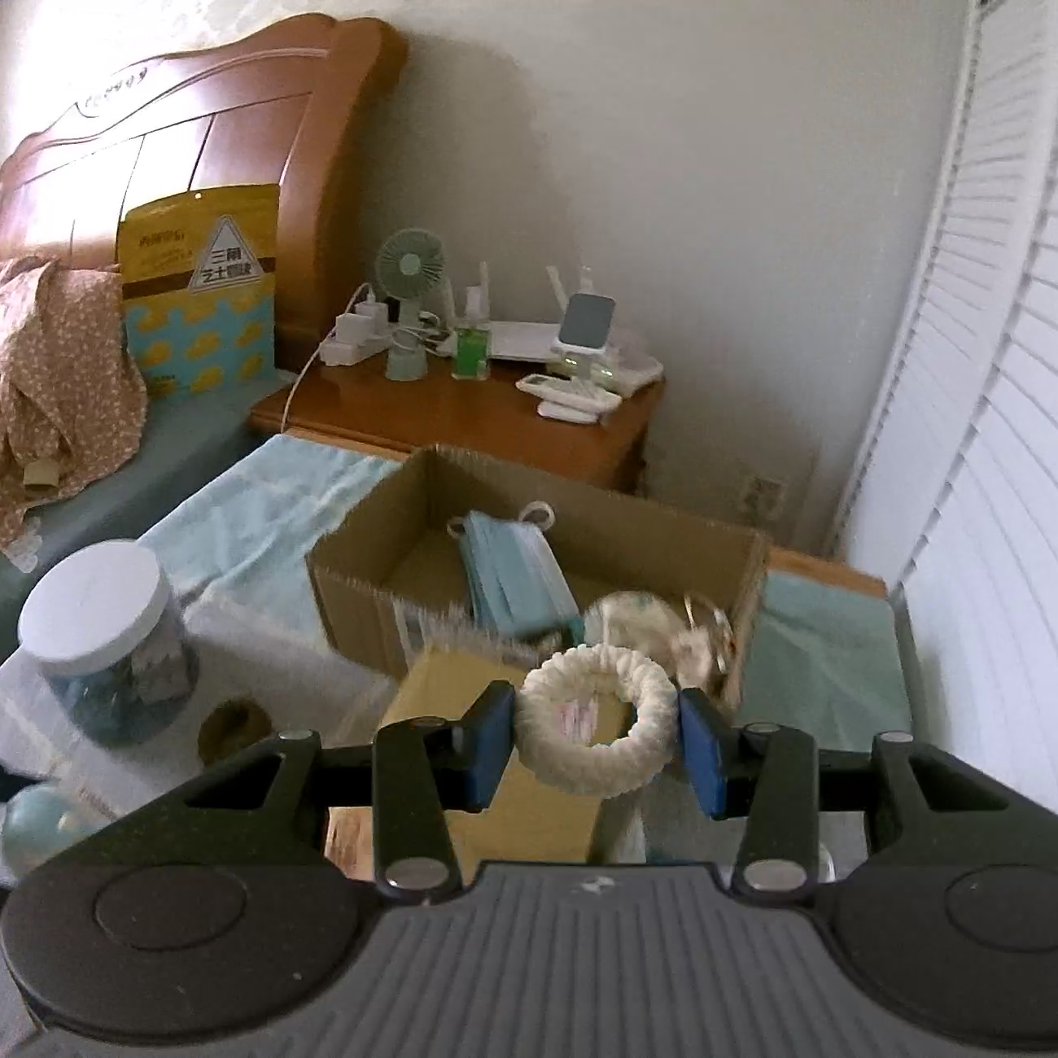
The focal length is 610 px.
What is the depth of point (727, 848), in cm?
25.7
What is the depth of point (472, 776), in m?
0.095
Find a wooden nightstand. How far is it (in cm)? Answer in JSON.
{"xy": [354, 405], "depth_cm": 71.7}
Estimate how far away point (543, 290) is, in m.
0.918
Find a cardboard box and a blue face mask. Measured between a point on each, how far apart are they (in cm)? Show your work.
Cardboard box: pixel (390, 563), depth ≈ 37.0 cm
Blue face mask: pixel (521, 596), depth ≈ 34.1 cm
Gap in the image plane ≈ 9.0 cm
Depth gap = 37.0 - 34.1 = 2.9 cm
Total distance = √(gap in the image plane² + depth gap²) = √(9.0² + 2.9²) = 9.5 cm
